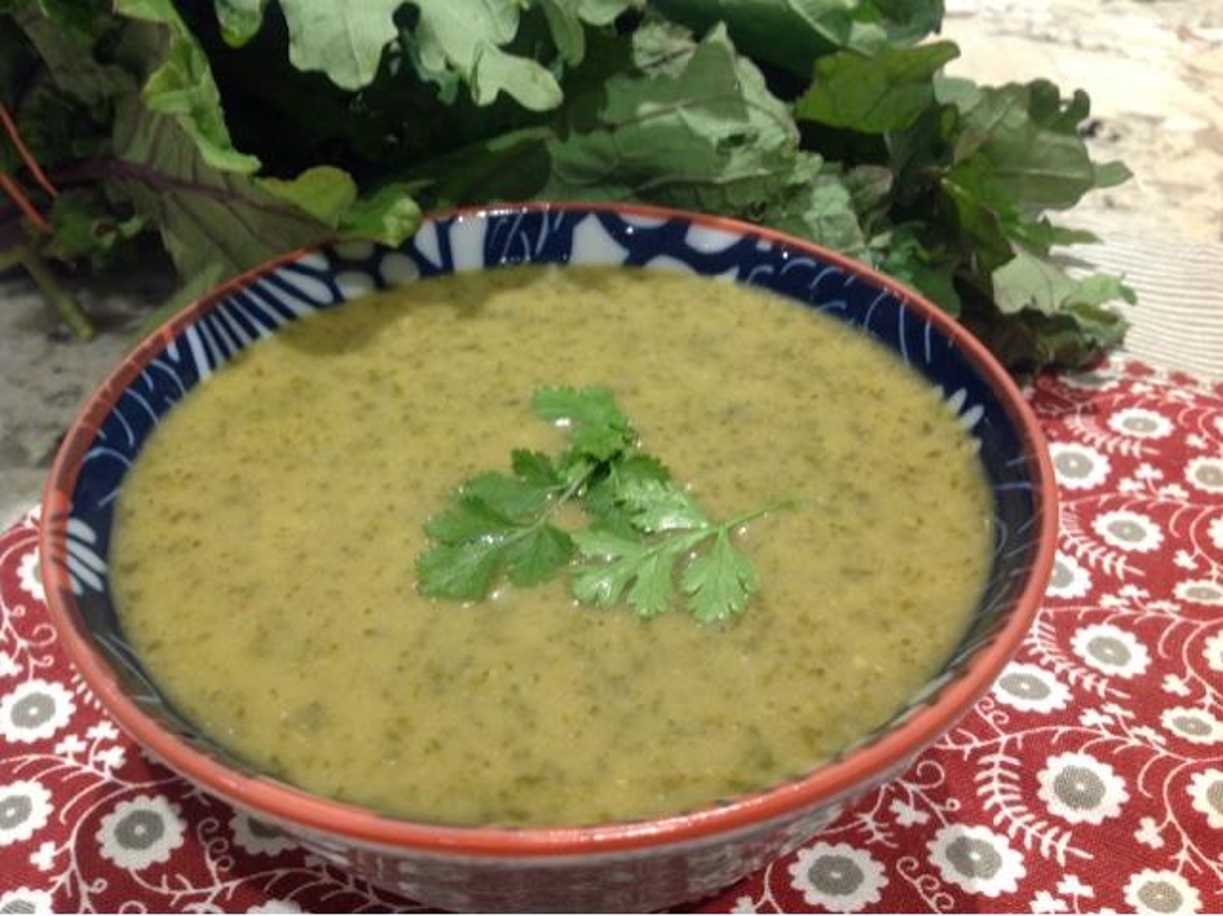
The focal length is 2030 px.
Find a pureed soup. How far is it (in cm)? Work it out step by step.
Pixel: (541, 666)
Edges: (113, 574), (985, 528)
Apparent size = √((985 − 113)² + (574 − 528)²) = 873 px
Actual size ≈ 13.3 cm
Depth = focal length × actual size / apparent size = 2030 × 13.3 / 873 = 30.9 cm
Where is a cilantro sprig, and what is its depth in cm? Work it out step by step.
Pixel: (616, 536)
Edges: (448, 505), (792, 505)
Apparent size = 792 − 448 = 344 px
Actual size ≈ 5.2 cm
Depth = focal length × actual size / apparent size = 2030 × 5.2 / 344 = 30.7 cm
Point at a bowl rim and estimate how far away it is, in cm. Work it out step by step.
Pixel: (551, 836)
Edges: (62, 637), (1040, 591)
Apparent size = √((1040 − 62)² + (637 − 591)²) = 979 px
Actual size ≈ 12.7 cm
Depth = focal length × actual size / apparent size = 2030 × 12.7 / 979 = 26.3 cm
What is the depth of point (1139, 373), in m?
0.421
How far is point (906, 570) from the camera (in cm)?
30.6
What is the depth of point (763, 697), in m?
0.287
